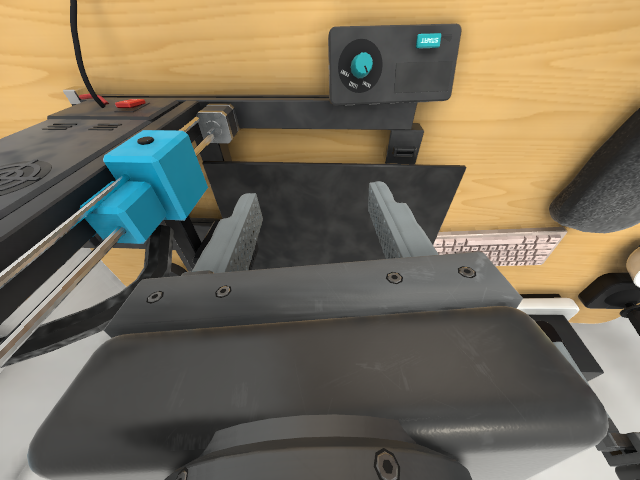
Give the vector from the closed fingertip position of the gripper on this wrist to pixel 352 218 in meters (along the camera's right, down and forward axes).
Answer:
(0.062, -0.013, 0.278)

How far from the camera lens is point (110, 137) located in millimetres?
260

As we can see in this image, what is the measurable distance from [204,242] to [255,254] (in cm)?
7.7

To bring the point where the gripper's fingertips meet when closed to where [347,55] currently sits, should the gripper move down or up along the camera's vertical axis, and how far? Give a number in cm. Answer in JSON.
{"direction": "up", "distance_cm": 20.9}

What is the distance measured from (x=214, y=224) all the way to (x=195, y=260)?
6.6 centimetres

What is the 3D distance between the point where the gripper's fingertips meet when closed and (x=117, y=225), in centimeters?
16.4

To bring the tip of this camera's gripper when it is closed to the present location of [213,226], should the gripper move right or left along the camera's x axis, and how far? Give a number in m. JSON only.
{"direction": "left", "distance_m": 0.147}

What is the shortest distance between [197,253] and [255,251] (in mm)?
85

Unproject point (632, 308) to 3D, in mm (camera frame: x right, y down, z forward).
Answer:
(748, 164, 592)

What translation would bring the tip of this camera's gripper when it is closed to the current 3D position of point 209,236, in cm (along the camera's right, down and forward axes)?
(-14.6, 2.1, 17.3)

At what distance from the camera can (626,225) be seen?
1.526 ft

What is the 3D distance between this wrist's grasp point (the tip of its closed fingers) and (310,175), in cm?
23.7

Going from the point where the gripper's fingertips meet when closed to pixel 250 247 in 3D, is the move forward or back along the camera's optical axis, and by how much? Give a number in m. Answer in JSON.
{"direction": "back", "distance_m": 0.027}

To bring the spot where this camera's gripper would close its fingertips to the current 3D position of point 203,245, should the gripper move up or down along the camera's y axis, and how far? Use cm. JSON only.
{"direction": "down", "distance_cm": 3.2}

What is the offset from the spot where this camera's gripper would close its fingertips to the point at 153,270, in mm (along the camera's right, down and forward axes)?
(-159, 55, 80)

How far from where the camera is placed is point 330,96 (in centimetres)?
33.3

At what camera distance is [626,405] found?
0.672m

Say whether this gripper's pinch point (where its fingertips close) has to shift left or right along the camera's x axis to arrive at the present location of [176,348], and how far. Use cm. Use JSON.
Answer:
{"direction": "left", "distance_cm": 3.0}

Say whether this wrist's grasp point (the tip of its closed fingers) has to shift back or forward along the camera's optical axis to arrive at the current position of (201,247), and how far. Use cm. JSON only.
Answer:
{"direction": "forward", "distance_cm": 15.8}

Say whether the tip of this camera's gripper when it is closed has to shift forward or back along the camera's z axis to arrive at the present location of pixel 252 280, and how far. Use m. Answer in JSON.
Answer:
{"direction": "back", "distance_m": 0.086}
